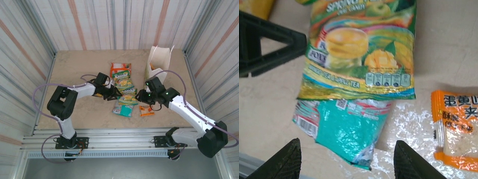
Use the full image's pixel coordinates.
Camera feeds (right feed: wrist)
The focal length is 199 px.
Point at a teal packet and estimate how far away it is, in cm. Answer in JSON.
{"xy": [348, 129], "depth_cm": 22.3}
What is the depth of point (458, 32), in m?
0.188
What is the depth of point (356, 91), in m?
0.198
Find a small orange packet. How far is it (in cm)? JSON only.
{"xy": [474, 129], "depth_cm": 17.7}
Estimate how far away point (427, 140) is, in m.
0.214
